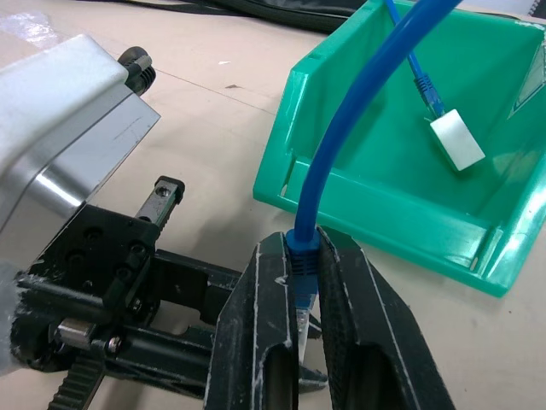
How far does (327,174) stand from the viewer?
0.081 meters

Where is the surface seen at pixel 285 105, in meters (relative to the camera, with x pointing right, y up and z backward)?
(0.007, 0.046, -0.154)

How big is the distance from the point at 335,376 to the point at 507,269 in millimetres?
96

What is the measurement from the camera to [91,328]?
103mm

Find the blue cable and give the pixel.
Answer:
(329, 145)

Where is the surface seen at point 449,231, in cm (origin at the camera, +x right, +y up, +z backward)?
(7.2, -1.1, -13.4)

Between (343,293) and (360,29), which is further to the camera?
(360,29)

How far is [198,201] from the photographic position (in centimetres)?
20.2

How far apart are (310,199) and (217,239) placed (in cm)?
10.8

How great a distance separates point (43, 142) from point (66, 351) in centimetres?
8.5

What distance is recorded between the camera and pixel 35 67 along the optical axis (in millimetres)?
72

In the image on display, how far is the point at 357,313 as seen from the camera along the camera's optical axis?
6.3cm

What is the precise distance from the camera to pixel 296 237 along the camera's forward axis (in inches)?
3.57

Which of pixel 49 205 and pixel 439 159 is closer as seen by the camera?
pixel 49 205

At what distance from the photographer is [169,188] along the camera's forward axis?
148mm

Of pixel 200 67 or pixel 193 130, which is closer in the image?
pixel 193 130

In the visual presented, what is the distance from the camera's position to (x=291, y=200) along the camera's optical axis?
0.504ft

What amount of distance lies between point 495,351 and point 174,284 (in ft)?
0.457
